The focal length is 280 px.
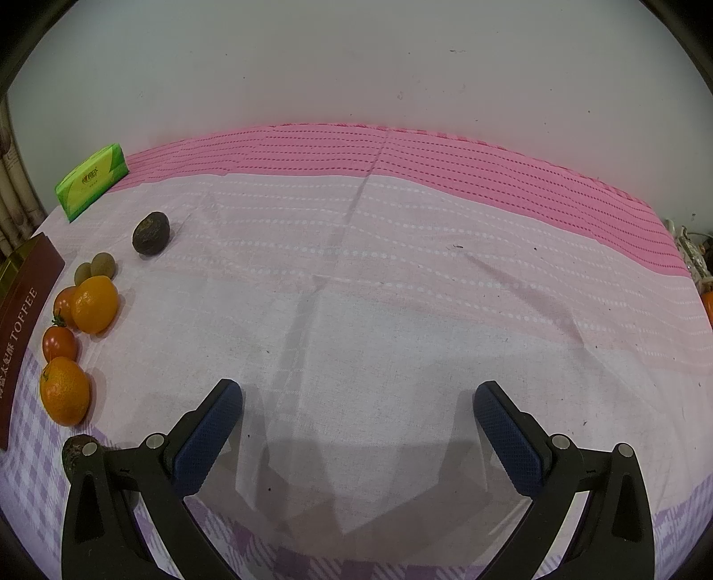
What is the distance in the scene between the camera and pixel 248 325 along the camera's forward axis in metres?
0.131

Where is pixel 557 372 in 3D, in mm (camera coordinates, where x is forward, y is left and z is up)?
(113, -105, -36)

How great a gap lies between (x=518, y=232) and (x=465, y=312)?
0.332 ft

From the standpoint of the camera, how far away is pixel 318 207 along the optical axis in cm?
18.9

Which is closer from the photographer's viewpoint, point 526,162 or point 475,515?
point 475,515

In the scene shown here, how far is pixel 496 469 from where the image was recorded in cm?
8.9

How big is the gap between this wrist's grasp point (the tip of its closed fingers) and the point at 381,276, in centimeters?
5.6

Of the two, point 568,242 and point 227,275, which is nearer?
point 227,275

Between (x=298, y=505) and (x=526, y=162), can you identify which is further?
(x=526, y=162)

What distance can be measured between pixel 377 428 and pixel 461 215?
0.159 m

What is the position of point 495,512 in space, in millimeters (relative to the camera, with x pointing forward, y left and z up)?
(77, -56, -85)

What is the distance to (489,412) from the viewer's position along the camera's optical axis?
91 mm

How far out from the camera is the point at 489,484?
0.085 metres

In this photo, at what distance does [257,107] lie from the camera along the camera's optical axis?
0.296m

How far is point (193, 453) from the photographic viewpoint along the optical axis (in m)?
0.063

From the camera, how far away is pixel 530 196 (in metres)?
0.216

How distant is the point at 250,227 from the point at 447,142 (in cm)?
24.5

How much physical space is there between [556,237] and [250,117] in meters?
0.409

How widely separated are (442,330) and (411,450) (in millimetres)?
59

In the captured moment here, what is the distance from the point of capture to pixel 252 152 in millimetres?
263

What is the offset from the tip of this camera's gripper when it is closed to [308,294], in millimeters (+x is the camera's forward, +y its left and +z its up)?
(12, 27, 41)

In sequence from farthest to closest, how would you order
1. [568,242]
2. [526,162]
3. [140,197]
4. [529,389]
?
[526,162]
[140,197]
[568,242]
[529,389]

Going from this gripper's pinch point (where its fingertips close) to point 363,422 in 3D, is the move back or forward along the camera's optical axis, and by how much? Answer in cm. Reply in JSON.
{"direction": "back", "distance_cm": 2.6}

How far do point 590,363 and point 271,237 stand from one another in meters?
0.215

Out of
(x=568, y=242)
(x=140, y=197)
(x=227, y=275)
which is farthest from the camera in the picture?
(x=140, y=197)

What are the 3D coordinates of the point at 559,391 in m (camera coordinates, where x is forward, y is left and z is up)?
(0.107, -0.103, -0.045)

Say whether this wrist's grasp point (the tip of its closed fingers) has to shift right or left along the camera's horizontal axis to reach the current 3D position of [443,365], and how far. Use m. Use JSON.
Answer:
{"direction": "right", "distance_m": 0.038}
